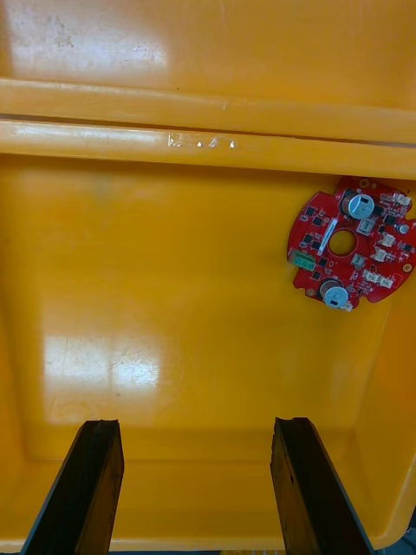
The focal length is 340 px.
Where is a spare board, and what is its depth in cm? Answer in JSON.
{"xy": [352, 255], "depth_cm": 24.3}
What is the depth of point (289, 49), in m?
0.206
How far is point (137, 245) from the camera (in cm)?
24.3
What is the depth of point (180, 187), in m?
0.230
